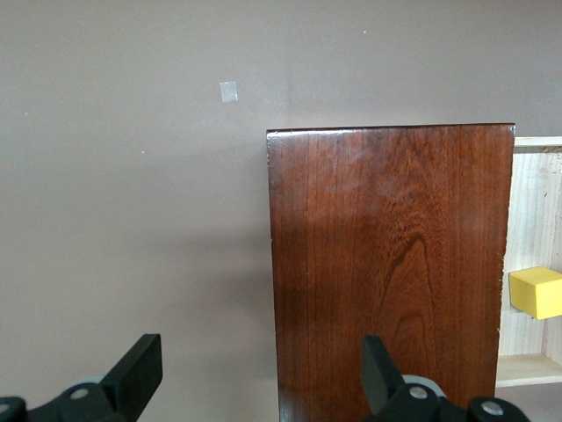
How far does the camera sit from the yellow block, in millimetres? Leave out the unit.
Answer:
423
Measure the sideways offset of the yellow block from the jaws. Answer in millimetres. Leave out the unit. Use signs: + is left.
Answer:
-327
